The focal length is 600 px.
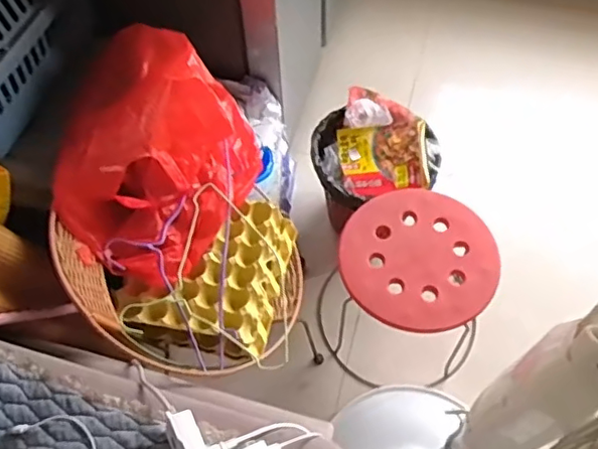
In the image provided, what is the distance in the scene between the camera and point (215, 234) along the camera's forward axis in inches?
45.37

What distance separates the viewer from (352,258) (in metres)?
1.205

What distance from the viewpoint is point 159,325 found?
3.517 feet

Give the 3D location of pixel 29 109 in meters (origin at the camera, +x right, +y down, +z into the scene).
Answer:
(-0.512, -0.219, 1.147)

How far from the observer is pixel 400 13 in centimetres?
221.1

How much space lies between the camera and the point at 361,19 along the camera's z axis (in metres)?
2.005

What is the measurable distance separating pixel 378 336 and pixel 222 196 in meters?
0.523

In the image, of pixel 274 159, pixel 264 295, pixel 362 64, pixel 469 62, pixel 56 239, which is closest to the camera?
pixel 56 239

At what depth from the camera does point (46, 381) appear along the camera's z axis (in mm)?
831

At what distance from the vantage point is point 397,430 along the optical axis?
50.51 inches

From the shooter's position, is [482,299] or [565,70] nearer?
[482,299]

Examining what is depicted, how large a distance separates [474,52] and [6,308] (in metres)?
1.812

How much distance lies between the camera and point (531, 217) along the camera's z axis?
6.548 ft

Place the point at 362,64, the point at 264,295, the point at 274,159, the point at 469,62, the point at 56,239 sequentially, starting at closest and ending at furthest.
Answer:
1. the point at 56,239
2. the point at 264,295
3. the point at 274,159
4. the point at 362,64
5. the point at 469,62

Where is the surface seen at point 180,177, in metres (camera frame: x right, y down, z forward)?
(-0.210, -0.083, 1.070)

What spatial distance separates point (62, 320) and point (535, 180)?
1.601 metres

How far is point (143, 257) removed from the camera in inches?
42.37

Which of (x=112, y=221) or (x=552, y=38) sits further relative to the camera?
(x=552, y=38)

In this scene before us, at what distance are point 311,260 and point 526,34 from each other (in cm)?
130.6

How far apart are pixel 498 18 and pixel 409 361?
4.749 ft

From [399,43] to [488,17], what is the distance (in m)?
0.407

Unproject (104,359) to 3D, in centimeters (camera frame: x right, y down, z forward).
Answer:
(-33.2, 23.1, 102.8)

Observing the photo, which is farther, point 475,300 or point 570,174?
point 570,174
